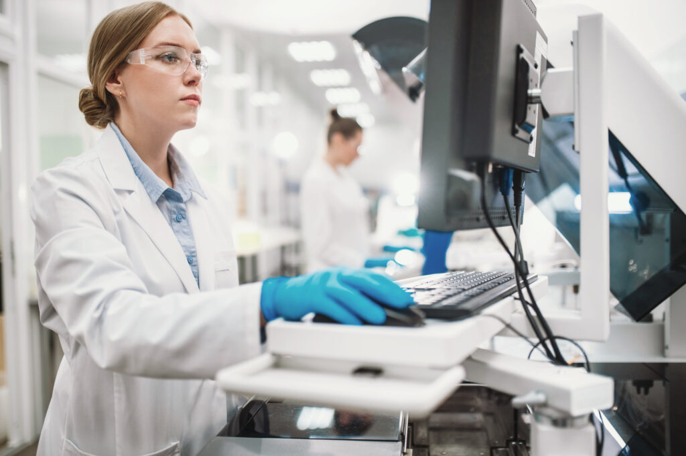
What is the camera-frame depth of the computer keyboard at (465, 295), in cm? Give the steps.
Edges: (406, 290), (515, 275)
Physical size across the view ≈ 16.5 cm
Size in pixels = √((515 − 406)² + (290 − 275)²) = 110 px
Focal length ≈ 460 px
Depth = focal length × physical size / size in pixels = 460 × 16.5 / 110 = 69.0 cm
